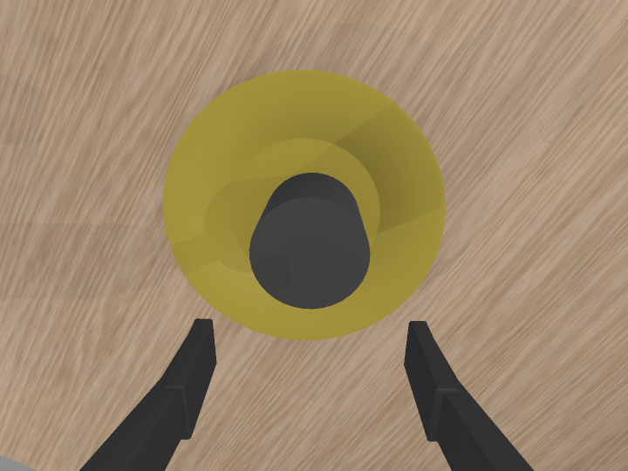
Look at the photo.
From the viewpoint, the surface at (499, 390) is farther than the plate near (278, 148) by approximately 63 millimeters.
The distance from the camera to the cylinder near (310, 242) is 191 millimeters.
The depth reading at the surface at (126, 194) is 249 millimeters.
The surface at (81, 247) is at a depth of 263 millimeters.
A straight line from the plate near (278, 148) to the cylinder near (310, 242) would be 72 millimeters long.
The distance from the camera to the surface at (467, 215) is 250 millimeters.
